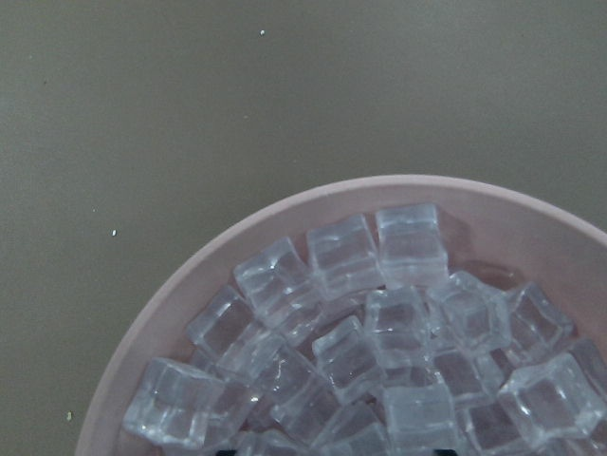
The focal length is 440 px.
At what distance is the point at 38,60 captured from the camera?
0.29m

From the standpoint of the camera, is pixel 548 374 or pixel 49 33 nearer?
pixel 548 374

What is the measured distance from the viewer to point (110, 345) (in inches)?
9.33

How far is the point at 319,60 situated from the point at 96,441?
23.3 centimetres

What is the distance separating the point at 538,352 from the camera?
0.532ft

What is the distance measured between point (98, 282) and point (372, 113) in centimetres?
18.5

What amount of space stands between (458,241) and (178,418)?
4.55 inches

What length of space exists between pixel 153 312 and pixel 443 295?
101 mm

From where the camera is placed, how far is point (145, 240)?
25.2cm

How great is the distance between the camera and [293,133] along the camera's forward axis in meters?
0.26

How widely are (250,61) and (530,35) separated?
17.2 cm

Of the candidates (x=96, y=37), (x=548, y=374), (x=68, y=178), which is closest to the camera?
(x=548, y=374)

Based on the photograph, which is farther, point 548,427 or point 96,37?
point 96,37

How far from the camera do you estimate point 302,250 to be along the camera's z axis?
164 millimetres

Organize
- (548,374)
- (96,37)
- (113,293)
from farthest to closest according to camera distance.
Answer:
(96,37) → (113,293) → (548,374)

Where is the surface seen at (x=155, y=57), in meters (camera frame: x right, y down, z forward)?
(-0.096, -0.112, 0.286)

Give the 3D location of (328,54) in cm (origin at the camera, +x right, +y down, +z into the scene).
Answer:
(1.5, -11.0, 27.6)

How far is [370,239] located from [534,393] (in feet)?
0.25

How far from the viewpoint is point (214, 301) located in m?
0.16

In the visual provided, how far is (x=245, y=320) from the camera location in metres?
0.16

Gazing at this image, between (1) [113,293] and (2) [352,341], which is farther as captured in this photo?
(1) [113,293]

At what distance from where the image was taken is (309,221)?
15.7cm

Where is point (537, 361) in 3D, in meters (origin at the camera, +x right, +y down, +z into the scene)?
(0.085, 0.048, 0.161)
